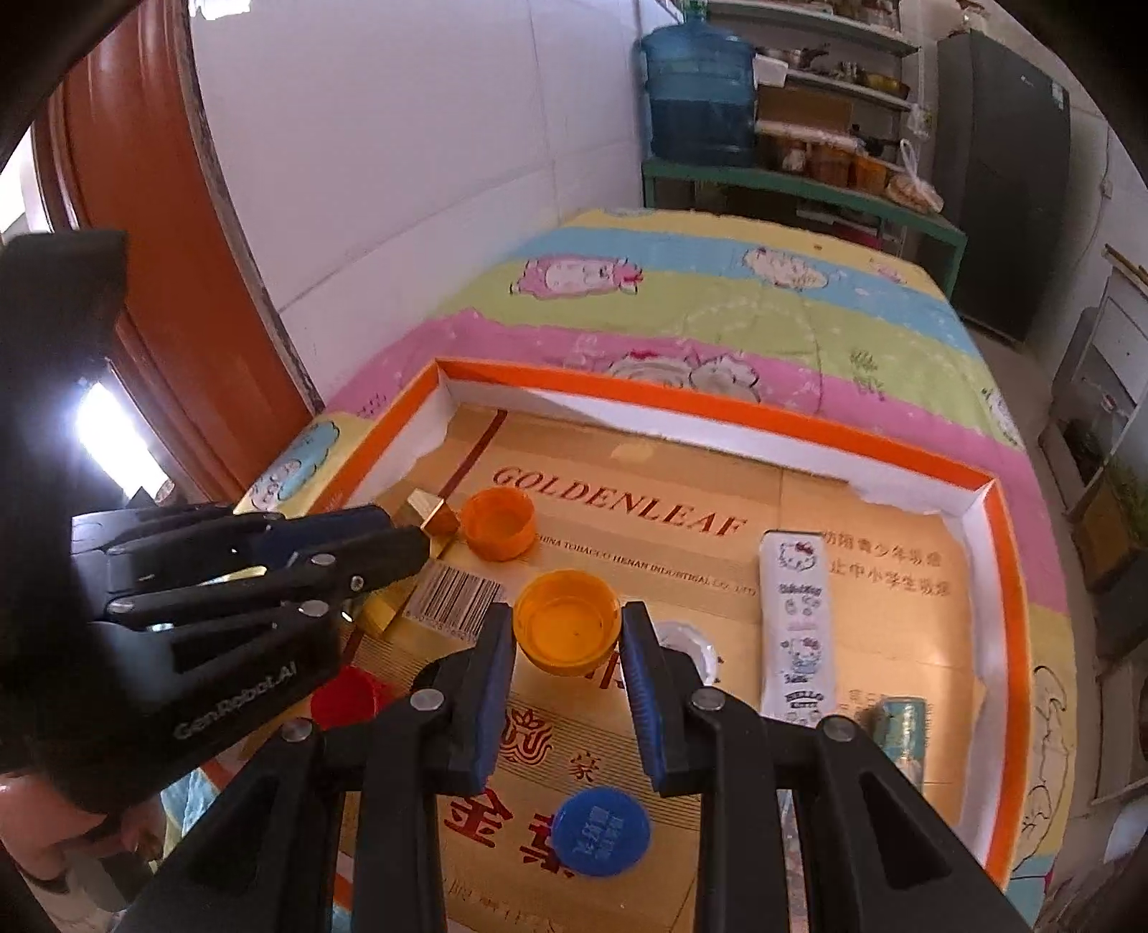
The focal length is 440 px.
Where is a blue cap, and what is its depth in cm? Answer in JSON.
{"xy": [600, 834], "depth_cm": 9.9}
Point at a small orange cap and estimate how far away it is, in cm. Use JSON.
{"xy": [496, 516], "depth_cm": 17.7}
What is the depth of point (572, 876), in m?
0.101
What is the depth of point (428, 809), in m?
0.055
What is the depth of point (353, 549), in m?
0.125
